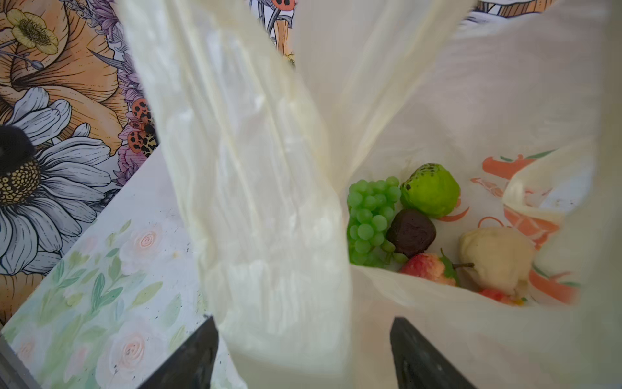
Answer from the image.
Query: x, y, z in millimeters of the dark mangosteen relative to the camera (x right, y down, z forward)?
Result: (134, 31, 274)
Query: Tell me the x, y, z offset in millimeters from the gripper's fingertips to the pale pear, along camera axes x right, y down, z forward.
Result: (211, 4, 146)
